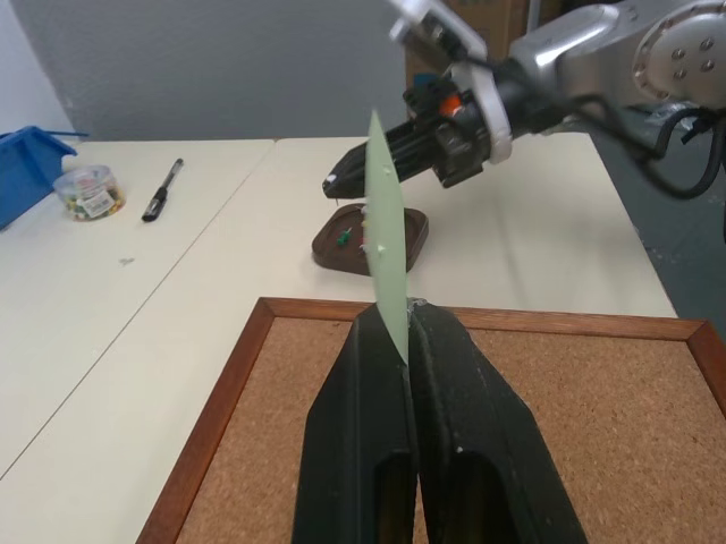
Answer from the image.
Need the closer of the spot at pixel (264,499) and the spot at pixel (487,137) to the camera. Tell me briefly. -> The spot at pixel (264,499).
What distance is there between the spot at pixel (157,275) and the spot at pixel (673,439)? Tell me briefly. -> Around 15.8 in, point to point.
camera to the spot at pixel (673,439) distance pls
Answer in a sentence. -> It's roughly 8.6 in from the lens.
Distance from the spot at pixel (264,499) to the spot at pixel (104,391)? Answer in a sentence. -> I'd say 6.3 in.
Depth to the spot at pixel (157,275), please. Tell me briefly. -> Around 16.1 in.
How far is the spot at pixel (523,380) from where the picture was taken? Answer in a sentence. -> It's about 10.1 in away.
